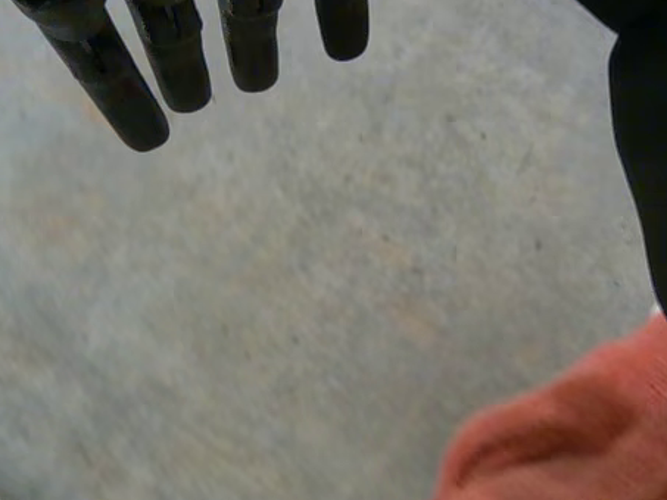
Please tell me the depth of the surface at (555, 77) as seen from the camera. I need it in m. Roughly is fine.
Roughly 0.46m from the viewpoint.

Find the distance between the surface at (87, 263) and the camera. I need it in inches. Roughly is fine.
I'd estimate 17in.

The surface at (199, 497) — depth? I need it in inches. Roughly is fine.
The camera is 16in from the surface at (199, 497).

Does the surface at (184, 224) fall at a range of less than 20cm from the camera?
no

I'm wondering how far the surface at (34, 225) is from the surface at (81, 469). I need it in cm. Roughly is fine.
Looks like 18cm.

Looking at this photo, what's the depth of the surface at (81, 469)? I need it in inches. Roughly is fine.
About 16in from the camera.

